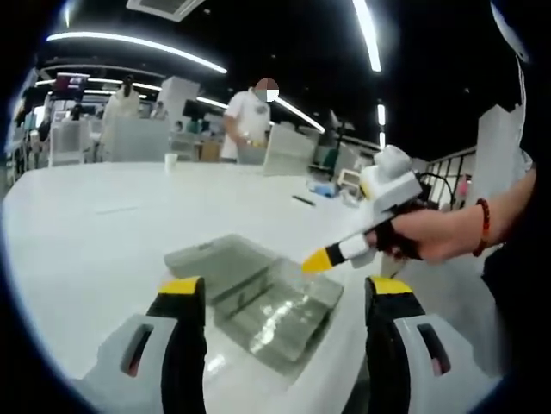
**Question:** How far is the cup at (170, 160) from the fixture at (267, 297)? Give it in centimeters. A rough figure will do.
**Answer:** 82 centimetres

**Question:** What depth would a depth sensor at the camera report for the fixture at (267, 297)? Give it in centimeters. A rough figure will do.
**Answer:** 26 centimetres

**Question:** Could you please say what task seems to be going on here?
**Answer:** Someone seems to be using hand-held grippers to handle a container on a work surface.

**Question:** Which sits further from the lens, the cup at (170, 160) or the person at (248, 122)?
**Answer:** The person

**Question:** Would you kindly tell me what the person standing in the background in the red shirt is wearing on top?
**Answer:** The shirt is actually white.

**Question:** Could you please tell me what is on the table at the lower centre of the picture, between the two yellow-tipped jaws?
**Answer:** It is an open, clear plastic box with its lid folded back.

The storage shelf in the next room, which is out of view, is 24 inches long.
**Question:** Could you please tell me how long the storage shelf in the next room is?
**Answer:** The storage shelf in the next room is 24 inches long.

